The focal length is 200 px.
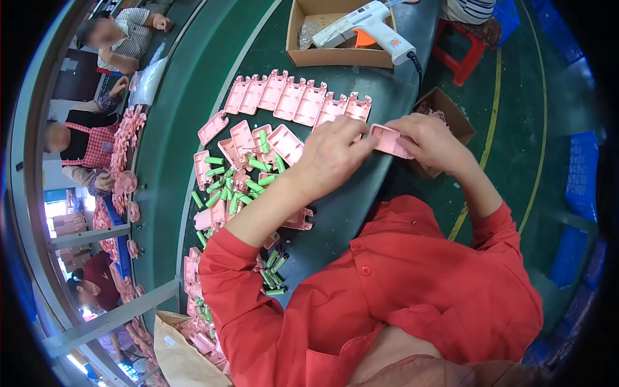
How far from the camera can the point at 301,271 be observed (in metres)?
0.408

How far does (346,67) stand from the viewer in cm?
34.8

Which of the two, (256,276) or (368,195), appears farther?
(368,195)

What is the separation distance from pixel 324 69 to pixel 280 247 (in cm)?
38.8

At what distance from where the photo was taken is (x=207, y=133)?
43.3 cm

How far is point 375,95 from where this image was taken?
34.2 centimetres

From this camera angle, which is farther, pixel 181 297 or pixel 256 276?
pixel 181 297

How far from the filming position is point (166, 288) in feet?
1.624

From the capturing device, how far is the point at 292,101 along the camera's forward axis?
1.232ft

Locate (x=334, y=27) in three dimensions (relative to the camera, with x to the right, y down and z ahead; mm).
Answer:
(48, -323, 290)

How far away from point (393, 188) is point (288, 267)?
0.315m

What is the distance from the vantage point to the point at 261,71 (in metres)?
0.390

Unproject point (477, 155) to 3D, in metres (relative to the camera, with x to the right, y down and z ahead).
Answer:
(1.166, -0.259, 1.006)

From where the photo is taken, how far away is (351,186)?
0.368 meters

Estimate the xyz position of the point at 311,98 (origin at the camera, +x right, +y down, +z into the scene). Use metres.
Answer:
(0.004, -0.184, 0.363)

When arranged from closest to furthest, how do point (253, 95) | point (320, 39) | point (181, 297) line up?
1. point (320, 39)
2. point (253, 95)
3. point (181, 297)

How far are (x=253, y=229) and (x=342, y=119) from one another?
7.65 inches

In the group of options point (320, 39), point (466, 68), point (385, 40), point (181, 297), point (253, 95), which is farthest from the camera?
point (466, 68)

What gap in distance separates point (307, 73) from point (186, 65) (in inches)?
18.65

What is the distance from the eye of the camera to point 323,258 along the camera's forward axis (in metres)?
0.394

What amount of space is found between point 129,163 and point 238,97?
0.735 metres

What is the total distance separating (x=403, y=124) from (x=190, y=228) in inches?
22.45

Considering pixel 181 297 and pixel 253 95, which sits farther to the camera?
pixel 181 297
